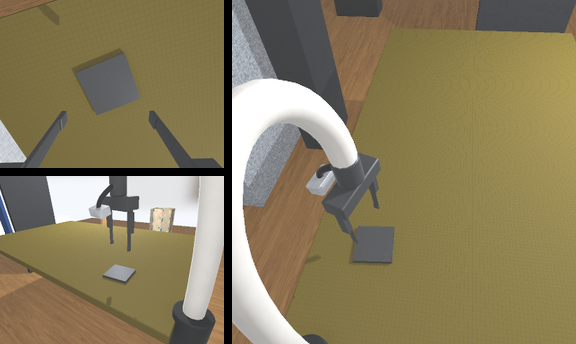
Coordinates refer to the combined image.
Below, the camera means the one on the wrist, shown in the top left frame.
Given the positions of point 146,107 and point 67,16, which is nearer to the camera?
point 67,16

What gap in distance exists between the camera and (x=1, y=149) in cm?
49.6

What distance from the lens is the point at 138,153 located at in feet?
0.973

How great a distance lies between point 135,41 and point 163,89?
11.4 cm

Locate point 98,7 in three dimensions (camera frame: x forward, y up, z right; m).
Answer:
(0.198, 0.125, -0.021)

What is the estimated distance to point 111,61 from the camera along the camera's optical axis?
0.712 ft

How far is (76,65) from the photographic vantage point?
22.3 cm

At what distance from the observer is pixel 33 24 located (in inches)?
7.86

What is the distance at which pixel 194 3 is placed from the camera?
20.4 centimetres

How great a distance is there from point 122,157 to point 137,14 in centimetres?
31.0

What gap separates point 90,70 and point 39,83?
102 millimetres

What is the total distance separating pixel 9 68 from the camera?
21.8cm

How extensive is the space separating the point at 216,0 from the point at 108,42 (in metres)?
0.193

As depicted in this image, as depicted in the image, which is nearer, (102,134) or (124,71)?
(124,71)

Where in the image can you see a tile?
[109, 84]

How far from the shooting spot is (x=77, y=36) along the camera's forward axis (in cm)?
20.9

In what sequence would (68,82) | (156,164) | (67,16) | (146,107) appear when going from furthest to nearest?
(156,164) → (146,107) → (68,82) → (67,16)

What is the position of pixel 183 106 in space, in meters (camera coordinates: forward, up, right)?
(0.264, -0.049, 0.156)
